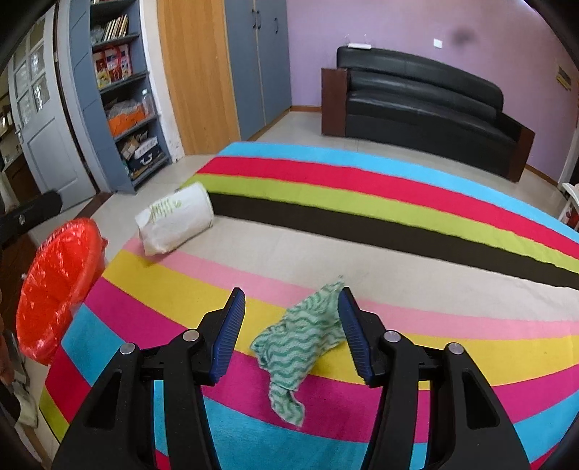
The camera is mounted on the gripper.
What is the depth value of the surface at (359, 357)? -> roughly 0.075 meters
Work out how far the surface at (349, 64) is from the camera's viewpoint. -> roughly 1.470 meters
Along the viewing direction, how far away is the surface at (420, 99)? -> roughly 1.350 meters
What distance separates the surface at (233, 329) from the camera? -> roughly 0.094 meters
Roughly how far is the surface at (233, 265) from the surface at (349, 64) in the actual scene? -> roughly 2.083 meters
Which lies at a shorter distance from the camera: the surface at (233, 265) or the surface at (369, 404)? -> the surface at (369, 404)
Find the distance between the surface at (247, 99) and the camera. -> roughly 1.241 meters
